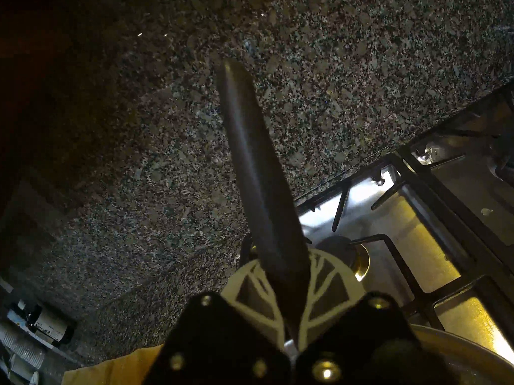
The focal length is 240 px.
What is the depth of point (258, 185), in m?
0.100
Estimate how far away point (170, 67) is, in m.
0.343
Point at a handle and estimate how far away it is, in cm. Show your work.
Pixel: (265, 194)
Edge pixels: (243, 204), (289, 190)
Apparent size = √((289 - 243)² + (204 - 190)²) = 48 px
Physical size ≈ 2.1 cm
Distance from the camera = focal length × physical size / apparent size = 240 × 2.1 / 48 = 10.5 cm
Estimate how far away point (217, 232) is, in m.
0.519
